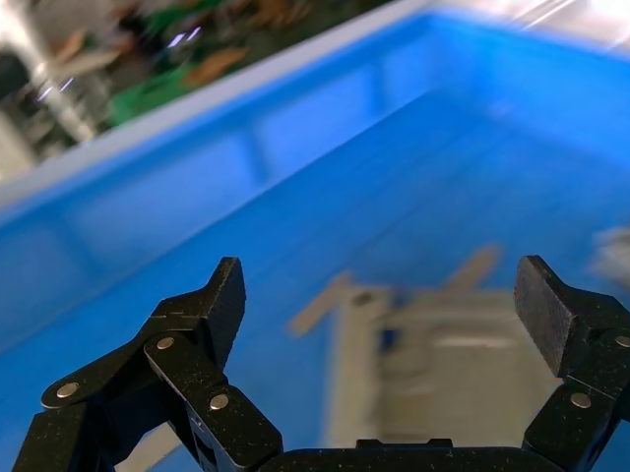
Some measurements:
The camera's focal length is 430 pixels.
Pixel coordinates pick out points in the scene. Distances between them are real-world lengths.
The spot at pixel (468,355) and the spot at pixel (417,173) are 0.131 meters apart.
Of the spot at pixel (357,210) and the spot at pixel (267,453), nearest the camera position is the spot at pixel (267,453).
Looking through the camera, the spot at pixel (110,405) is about 0.097 meters away.
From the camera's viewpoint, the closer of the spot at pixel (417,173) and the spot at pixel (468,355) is the spot at pixel (468,355).
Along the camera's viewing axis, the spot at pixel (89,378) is 0.100 meters out.
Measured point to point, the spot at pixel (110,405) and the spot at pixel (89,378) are 0.008 meters apart.
